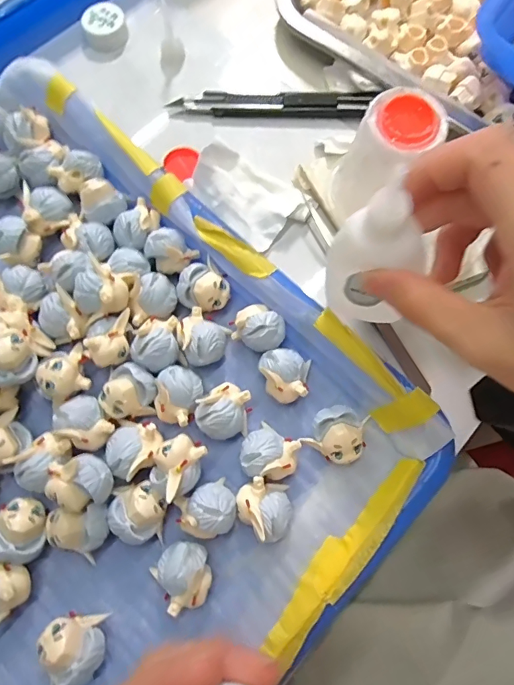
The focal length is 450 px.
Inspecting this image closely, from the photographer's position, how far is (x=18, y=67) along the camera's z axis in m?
0.269

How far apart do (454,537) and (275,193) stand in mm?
278

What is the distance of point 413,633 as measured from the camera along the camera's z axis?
0.268m

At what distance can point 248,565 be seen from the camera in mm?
217

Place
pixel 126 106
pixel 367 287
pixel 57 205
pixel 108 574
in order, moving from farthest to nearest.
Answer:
pixel 126 106, pixel 57 205, pixel 108 574, pixel 367 287

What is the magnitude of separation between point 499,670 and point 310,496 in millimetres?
137

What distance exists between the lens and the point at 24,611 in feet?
0.705

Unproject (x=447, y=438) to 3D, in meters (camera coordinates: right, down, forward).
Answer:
(0.091, 0.046, 0.215)

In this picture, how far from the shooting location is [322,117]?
0.298 metres

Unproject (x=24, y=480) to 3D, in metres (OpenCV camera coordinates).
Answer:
(-0.110, 0.065, 0.213)

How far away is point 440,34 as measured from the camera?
0.300m

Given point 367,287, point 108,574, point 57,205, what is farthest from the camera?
point 57,205

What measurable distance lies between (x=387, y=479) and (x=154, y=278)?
158 millimetres

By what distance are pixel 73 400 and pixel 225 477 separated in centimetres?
8.6

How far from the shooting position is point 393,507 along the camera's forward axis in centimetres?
21.0

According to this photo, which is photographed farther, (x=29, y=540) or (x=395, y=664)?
(x=395, y=664)

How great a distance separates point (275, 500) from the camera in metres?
0.212

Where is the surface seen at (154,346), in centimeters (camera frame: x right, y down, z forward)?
(-5.2, 0.2, 22.9)

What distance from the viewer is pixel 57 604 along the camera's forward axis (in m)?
0.216

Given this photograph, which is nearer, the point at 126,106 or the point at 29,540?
the point at 29,540

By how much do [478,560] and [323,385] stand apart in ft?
0.627

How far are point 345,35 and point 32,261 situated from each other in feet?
0.815

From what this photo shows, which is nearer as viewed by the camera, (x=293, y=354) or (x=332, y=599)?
(x=332, y=599)
